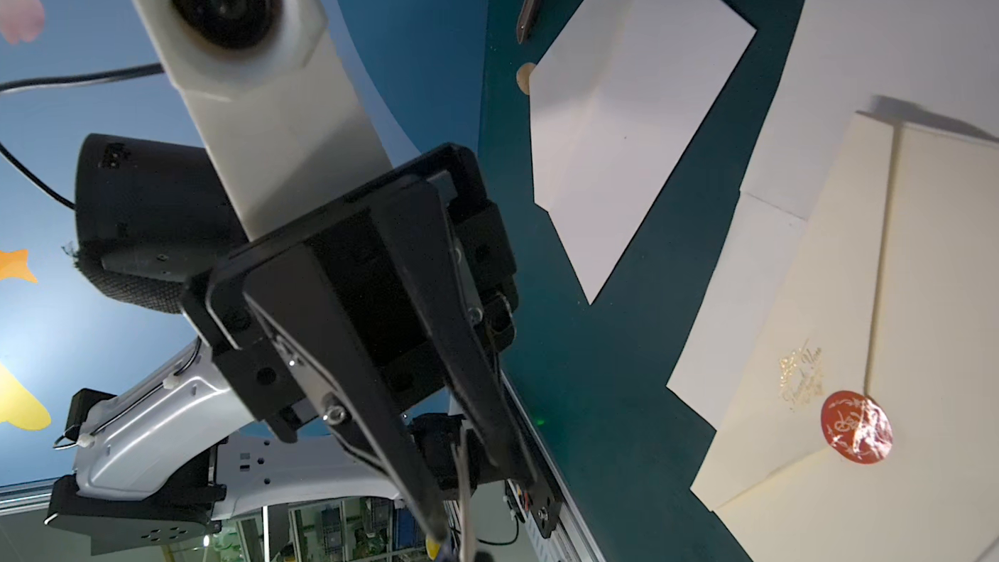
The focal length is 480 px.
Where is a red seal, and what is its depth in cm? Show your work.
Position in the image: (855, 426)
Edges: (838, 451), (875, 402)
Apparent size = √((875 - 838)² + (451 - 402)²) = 61 px
Real size ≈ 2.7 cm
Distance = focal length · real size / apparent size = 480 · 2.7 / 61 = 21.2 cm
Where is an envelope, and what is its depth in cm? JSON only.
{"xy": [955, 302], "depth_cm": 17.6}
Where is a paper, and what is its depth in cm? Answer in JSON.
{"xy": [633, 71], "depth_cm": 33.7}
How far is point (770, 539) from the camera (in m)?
0.26
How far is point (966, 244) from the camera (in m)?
0.17
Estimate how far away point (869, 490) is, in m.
0.21
